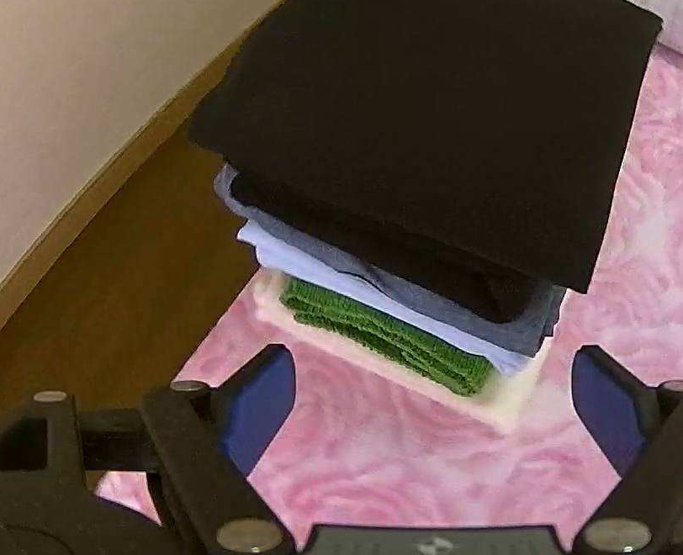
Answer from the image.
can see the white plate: 0
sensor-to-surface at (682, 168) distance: 60.6 centimetres
